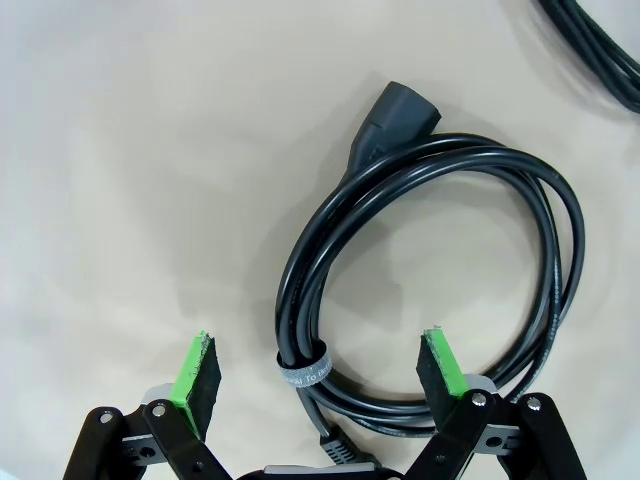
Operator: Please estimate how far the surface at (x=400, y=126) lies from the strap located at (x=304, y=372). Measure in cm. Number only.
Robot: 10.2
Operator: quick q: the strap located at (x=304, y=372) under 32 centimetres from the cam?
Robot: Yes
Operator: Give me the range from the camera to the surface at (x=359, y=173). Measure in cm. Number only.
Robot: 11.7
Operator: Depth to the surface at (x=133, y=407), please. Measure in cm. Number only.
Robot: 17.6
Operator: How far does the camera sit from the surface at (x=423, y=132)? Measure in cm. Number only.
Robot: 12.1
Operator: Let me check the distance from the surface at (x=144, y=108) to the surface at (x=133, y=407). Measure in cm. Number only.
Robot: 16.0
